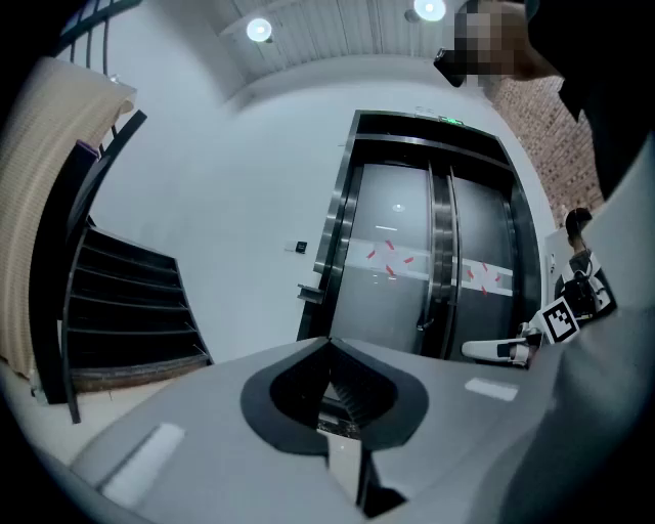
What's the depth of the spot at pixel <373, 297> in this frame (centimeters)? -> About 116.7 cm
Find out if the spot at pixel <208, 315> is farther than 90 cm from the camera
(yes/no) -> Yes
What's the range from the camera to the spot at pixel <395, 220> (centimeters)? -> About 127.9 cm
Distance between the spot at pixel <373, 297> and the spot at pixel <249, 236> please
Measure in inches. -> About 48.0 in
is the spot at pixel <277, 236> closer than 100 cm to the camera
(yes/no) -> No
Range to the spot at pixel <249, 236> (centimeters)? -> About 134.8 cm
